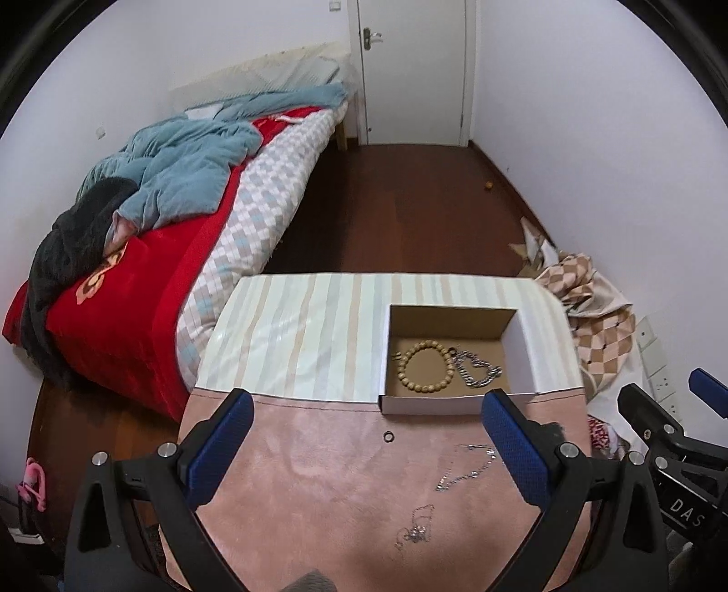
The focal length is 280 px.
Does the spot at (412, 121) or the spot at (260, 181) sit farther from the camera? That's the spot at (412, 121).
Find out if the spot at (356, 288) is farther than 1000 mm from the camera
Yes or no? No
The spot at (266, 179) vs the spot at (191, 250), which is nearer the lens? The spot at (191, 250) is closest.
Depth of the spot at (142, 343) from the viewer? It's 364 mm away.
